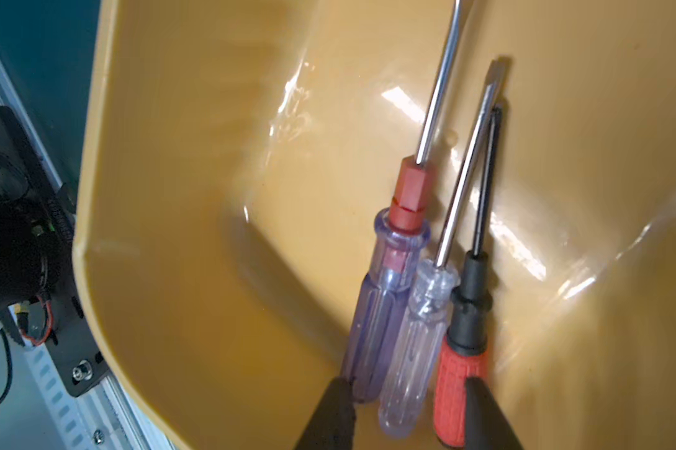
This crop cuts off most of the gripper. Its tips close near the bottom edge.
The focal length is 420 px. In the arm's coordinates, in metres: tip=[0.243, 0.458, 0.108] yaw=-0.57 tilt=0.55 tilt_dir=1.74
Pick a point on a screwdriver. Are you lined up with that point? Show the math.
Screwdriver: pixel (400, 227)
Going straight down, the gripper lands at: (462, 319)
Error right in the image ≈ -0.021 m
Error up in the image ≈ 0.031 m
Image right, in the arm's axes = (cos(yaw), sin(yaw)) = (cos(-0.57), sin(-0.57)) = (0.842, -0.540)
Image up, in the arm's axes = (-sin(yaw), cos(yaw)) = (0.540, 0.842)
Move = error right × image right + error up × image up = -0.021 × (0.842, -0.540) + 0.031 × (0.540, 0.842) = (-0.001, 0.037) m
New position = tip + move = (0.243, 0.458) + (-0.001, 0.037) = (0.242, 0.495) m
Distance to move = √((-0.001)² + 0.037²) = 0.037 m
Lined up (within 0.02 m)? 0.037 ≥ 0.02, so no
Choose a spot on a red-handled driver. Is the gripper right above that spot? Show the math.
Red-handled driver: pixel (462, 356)
Going straight down, the gripper lands at: (462, 319)
Error right in the image ≈ 0.001 m
Error up in the image ≈ -0.012 m
Image right, in the arm's axes = (cos(yaw), sin(yaw)) = (cos(-0.57), sin(-0.57)) = (0.842, -0.540)
Image up, in the arm's axes = (-sin(yaw), cos(yaw)) = (0.540, 0.842)
Move = error right × image right + error up × image up = 0.001 × (0.842, -0.540) + (-0.012) × (0.540, 0.842) = (-0.006, -0.011) m
New position = tip + move = (0.243, 0.458) + (-0.006, -0.011) = (0.237, 0.447) m
Distance to move = √((-0.006)² + (-0.011)²) = 0.013 m
Lined up (within 0.02 m)? 0.013 < 0.02, so yes
